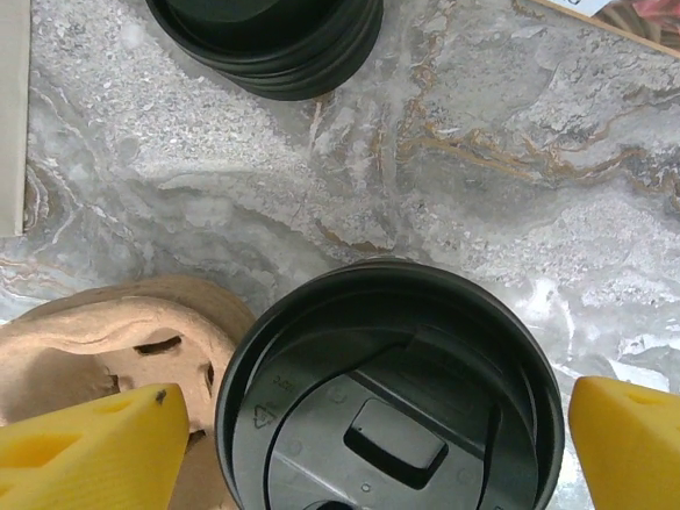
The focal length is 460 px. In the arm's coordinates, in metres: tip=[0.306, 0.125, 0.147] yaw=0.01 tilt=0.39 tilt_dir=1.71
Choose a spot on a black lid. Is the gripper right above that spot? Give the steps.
Black lid: at (389, 407)
Going straight down, the gripper lands at: (378, 402)
Error right in the picture: about 0.002 m
Error up in the picture: about -0.001 m
Picture right, in the arm's axes = (cos(yaw), sin(yaw)) = (cos(0.01), sin(0.01)) = (1.000, 0.010)
Picture up, in the arm's axes = (-sin(yaw), cos(yaw)) = (-0.010, 1.000)
Move = error right * picture right + error up * picture up = 0.002 * (1.000, 0.010) + (-0.001) * (-0.010, 1.000) = (0.002, -0.001) m
New position = tip + move = (0.306, 0.125) + (0.002, -0.001) = (0.308, 0.124) m
Length of the move = sqrt(0.002^2 + (-0.001)^2) = 0.002 m
Lined up (within 0.02 m)? 0.002 < 0.02, so yes
